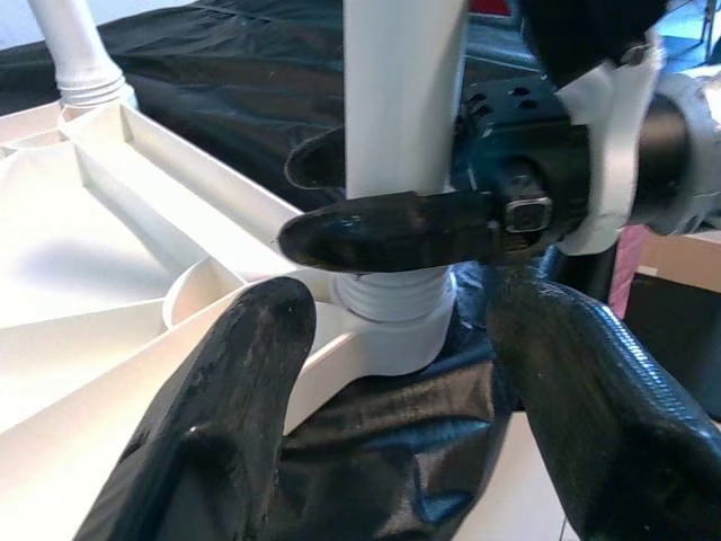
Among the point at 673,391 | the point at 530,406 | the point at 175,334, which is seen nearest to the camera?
the point at 673,391

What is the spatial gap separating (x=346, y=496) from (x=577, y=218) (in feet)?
0.403

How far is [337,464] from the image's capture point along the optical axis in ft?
0.564

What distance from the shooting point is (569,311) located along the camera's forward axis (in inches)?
2.95

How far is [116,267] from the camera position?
22.4 cm

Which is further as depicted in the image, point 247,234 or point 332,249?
point 247,234

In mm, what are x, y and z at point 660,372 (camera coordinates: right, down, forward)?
(40, 14, 63)

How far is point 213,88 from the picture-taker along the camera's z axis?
0.403 m

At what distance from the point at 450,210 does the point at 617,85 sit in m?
0.055

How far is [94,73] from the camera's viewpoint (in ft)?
1.045

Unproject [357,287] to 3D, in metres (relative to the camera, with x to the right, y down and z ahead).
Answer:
(-0.004, 0.007, 0.180)

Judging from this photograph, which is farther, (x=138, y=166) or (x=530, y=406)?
(x=138, y=166)

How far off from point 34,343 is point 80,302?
0.032m

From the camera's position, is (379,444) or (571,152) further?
(379,444)

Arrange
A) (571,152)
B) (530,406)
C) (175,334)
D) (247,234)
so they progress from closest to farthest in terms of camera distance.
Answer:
(530,406) < (571,152) < (175,334) < (247,234)

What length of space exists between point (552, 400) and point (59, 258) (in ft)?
0.807

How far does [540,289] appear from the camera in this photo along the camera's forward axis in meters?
0.085

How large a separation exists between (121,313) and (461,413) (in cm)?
14.4

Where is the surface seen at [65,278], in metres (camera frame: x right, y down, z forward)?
(-0.146, 0.004, 0.220)

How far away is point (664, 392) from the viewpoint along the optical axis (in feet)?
0.198

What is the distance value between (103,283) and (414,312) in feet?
0.483

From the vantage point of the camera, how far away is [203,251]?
210 millimetres

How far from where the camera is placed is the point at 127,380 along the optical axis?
15.6 centimetres
